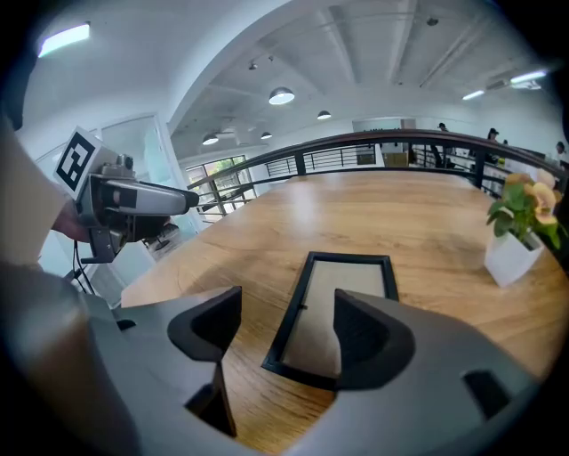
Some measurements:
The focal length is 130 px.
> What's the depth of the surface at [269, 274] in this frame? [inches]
The camera is 7.5 inches from the surface at [269, 274].
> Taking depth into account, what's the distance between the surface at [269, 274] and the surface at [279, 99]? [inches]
That's roughly 120.3 inches.
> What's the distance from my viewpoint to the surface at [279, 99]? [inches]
79.2 inches from the camera.
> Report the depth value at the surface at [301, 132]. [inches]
Roughly 198.7 inches.
